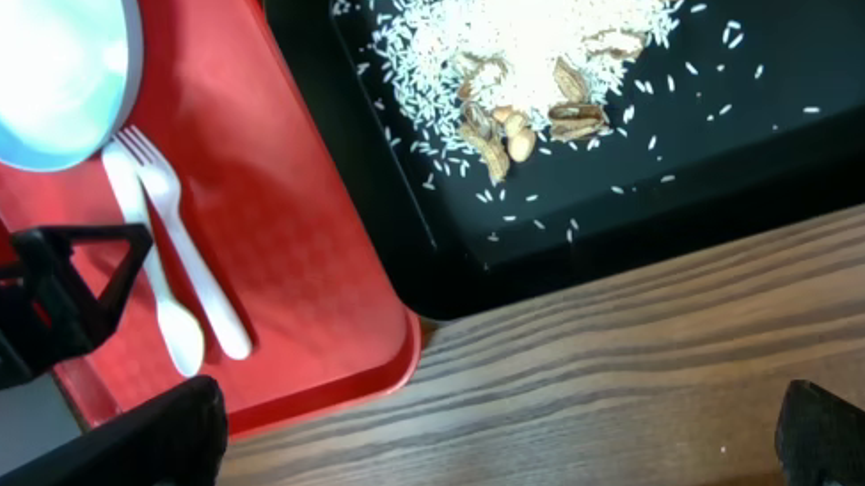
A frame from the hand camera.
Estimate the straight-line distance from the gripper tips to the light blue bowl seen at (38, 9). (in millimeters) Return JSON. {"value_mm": 400}
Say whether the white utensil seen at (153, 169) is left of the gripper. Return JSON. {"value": true}
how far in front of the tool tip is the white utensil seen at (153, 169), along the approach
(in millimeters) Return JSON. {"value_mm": 249}
